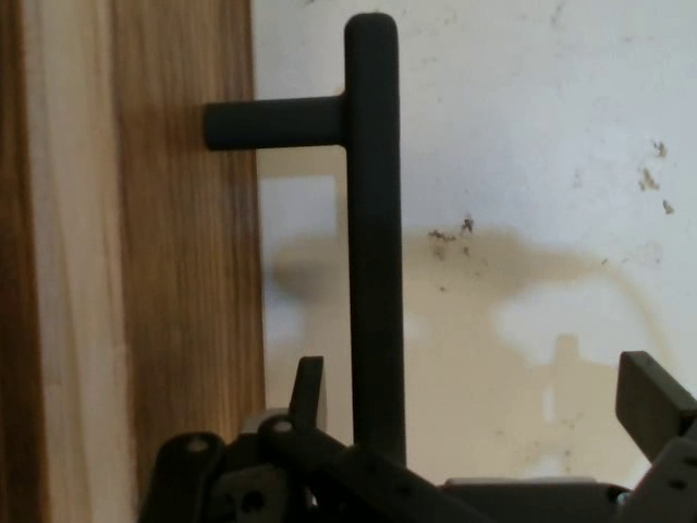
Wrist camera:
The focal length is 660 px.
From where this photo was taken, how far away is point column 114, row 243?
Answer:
14.3 cm.
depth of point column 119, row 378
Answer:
14.5 cm.
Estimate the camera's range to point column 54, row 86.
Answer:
14.0 cm.
